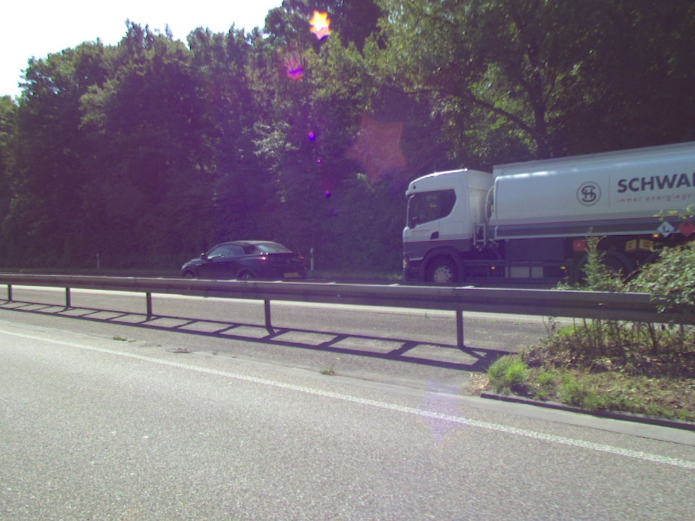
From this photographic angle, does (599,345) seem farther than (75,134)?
No

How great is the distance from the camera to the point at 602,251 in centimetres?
692

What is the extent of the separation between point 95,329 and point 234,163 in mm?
25344

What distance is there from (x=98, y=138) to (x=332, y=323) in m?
37.5

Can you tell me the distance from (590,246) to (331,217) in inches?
1042

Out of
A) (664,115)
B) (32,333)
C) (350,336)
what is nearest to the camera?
(350,336)

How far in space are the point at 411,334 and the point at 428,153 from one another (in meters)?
19.8

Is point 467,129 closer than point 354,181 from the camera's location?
No

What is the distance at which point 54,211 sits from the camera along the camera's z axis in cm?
4937

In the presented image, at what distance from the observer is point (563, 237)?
45.3ft

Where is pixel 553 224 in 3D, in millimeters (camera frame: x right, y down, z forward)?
(4798, -830, 14105)

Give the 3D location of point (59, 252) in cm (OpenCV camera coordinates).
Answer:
(-2484, -69, 5150)

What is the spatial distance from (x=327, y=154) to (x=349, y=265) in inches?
662

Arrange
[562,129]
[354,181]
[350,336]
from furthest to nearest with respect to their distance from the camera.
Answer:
[354,181] → [562,129] → [350,336]

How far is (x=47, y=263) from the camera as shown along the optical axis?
2009 inches

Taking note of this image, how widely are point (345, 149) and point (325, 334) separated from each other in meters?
22.3

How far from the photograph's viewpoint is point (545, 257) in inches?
588

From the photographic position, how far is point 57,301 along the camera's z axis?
18083mm

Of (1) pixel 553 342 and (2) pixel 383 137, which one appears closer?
(1) pixel 553 342

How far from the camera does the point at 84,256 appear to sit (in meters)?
47.3

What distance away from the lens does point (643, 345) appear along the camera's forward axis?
6.93 metres

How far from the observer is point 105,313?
14.7m

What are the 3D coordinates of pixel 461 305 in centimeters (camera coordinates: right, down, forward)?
(149, 57, 795)
